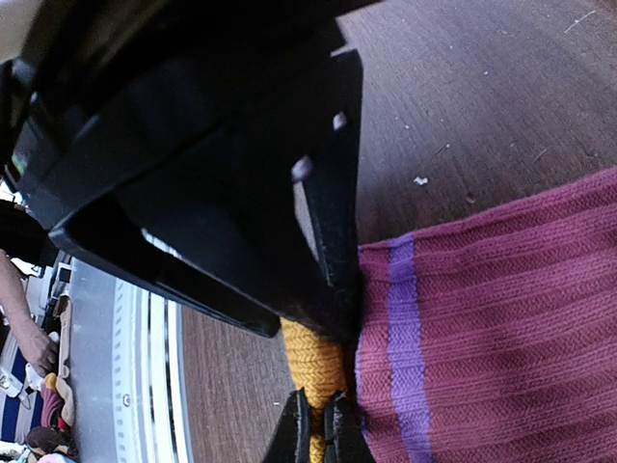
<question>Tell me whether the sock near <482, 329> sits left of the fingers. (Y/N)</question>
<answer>N</answer>
